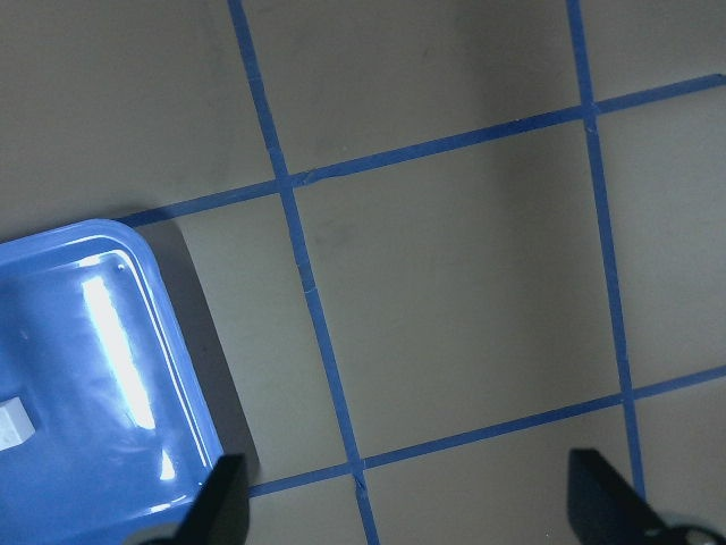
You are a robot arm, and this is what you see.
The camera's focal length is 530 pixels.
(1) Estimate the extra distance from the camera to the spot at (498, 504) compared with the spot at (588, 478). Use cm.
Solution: 32.8
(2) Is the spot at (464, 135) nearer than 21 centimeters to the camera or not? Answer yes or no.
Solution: No
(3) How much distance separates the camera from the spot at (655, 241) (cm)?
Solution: 42.4
